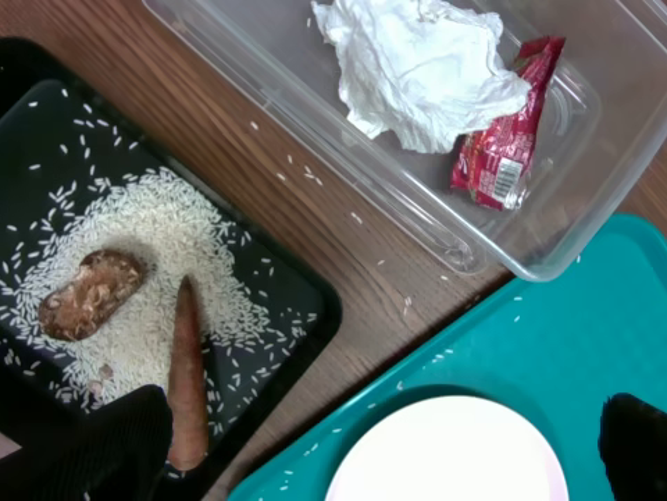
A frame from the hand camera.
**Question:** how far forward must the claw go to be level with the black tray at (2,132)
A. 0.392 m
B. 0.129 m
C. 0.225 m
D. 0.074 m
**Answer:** C

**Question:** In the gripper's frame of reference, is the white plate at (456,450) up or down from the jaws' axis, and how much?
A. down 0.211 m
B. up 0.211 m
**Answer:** A

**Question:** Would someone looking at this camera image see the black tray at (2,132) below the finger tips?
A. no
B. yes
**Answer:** A

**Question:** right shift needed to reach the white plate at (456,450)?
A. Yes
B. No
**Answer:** A

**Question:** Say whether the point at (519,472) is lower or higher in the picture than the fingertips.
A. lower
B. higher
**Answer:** A

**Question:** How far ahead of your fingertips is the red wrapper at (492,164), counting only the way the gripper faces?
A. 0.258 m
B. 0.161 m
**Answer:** A

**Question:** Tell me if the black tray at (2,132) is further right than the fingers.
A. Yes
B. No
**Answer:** B

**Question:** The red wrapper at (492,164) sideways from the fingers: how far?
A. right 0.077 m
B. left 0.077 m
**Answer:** A

